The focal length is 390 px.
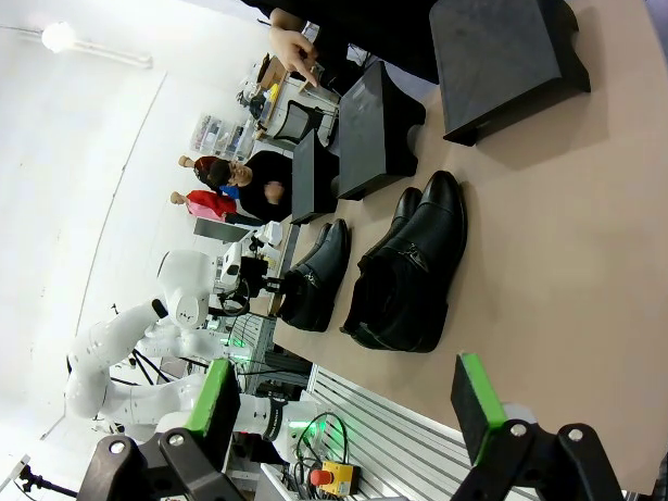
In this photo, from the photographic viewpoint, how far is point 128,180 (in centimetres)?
459.4

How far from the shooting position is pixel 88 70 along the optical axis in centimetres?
435.5

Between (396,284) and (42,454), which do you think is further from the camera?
(42,454)

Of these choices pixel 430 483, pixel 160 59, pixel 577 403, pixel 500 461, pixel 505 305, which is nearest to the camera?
pixel 500 461

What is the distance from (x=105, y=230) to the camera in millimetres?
4347

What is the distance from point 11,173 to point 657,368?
5707 mm

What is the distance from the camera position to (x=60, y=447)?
288.0cm

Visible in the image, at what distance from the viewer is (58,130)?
161.54 inches

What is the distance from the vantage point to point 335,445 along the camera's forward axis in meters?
0.949

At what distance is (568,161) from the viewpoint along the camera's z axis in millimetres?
381

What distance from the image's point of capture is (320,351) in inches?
34.59

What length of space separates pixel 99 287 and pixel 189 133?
2440mm

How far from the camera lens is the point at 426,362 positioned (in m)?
0.522

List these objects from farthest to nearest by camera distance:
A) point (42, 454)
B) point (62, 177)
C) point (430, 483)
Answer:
point (62, 177), point (42, 454), point (430, 483)

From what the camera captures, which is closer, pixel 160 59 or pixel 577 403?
pixel 577 403

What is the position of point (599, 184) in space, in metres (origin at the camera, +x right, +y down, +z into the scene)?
(0.272, -0.069, 0.336)

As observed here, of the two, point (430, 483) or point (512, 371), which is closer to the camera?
point (512, 371)

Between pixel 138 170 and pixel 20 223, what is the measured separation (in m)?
1.751

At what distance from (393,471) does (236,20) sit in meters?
4.576

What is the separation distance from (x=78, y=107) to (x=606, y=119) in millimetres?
5714

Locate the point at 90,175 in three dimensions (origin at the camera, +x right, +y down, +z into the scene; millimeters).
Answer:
(-3113, -976, 4306)

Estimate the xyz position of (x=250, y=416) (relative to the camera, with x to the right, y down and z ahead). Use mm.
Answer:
(-230, 457, 999)

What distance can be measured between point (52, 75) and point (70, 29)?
2.411 feet
